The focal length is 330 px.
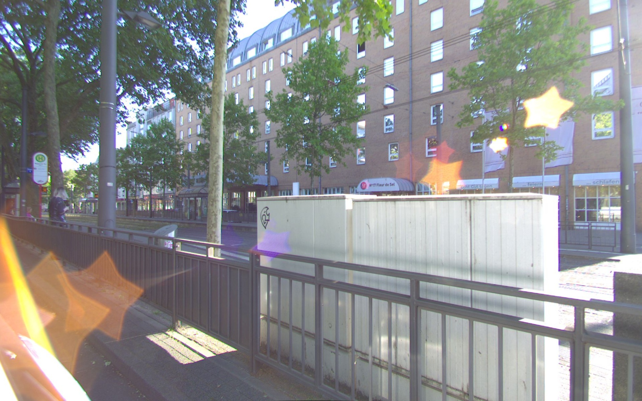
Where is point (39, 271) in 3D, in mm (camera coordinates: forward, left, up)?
(7065, 5847, -1480)

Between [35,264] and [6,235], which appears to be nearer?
[35,264]

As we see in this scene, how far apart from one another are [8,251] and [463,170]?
28.1 m

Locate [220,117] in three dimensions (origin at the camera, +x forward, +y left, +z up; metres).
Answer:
(4.22, 1.21, 1.01)

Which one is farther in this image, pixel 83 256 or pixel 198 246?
pixel 198 246

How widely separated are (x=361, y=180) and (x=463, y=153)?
353 inches

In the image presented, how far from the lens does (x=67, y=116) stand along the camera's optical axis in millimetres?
21196

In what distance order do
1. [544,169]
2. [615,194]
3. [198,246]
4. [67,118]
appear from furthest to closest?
[544,169]
[615,194]
[67,118]
[198,246]

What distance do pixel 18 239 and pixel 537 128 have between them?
20475 mm

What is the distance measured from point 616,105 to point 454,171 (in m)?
16.8

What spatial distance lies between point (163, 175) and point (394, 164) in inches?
975

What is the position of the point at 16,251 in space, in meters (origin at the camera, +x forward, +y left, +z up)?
(10.24, 9.19, -1.55)

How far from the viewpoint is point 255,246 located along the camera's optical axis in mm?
13669

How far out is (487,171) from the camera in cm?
2210

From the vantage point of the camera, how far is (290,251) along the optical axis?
1228 cm

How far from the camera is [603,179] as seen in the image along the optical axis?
21.4 m

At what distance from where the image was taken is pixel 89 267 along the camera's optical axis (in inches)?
236

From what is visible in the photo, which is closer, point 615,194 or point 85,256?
point 85,256

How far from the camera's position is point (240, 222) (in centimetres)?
2822

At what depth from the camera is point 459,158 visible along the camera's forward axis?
91.7 feet

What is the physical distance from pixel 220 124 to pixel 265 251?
8315mm

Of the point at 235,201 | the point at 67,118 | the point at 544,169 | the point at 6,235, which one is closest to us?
the point at 6,235

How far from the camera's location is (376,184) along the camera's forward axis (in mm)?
30309
